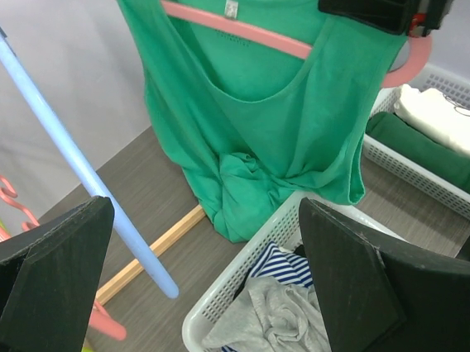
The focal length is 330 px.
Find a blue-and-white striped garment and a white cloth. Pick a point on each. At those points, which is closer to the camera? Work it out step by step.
Blue-and-white striped garment: at (288, 268), depth ~ 52.3 cm
White cloth: at (448, 124), depth ~ 61.8 cm
Compare the depths: 52.3 < 61.8
Closer: blue-and-white striped garment
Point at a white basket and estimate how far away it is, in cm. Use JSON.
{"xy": [455, 87], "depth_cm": 68.2}
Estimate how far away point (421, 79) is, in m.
0.720
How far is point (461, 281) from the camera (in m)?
0.054
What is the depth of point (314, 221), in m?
0.128
